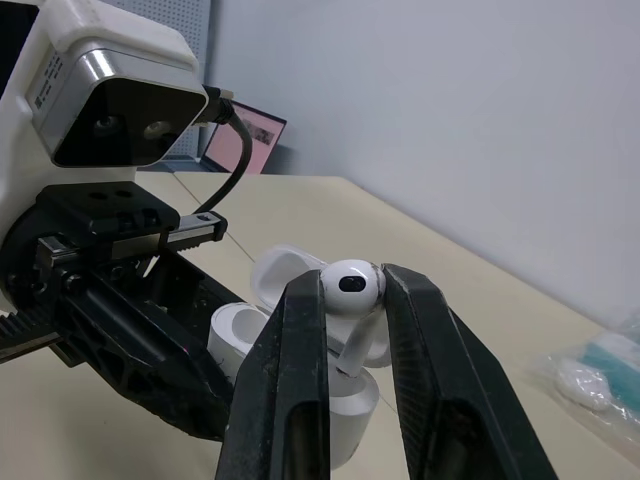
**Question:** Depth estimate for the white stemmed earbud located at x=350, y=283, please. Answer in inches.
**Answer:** It's about 3.7 in away.

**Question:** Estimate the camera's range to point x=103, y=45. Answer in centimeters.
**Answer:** Around 10.1 cm.

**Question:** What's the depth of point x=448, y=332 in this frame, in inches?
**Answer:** Its depth is about 2.7 in.

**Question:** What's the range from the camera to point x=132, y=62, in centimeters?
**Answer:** 10.5 cm from the camera.

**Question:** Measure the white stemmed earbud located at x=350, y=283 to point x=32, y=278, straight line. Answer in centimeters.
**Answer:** I get 10.6 cm.

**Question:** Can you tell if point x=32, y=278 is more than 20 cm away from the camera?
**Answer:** nope

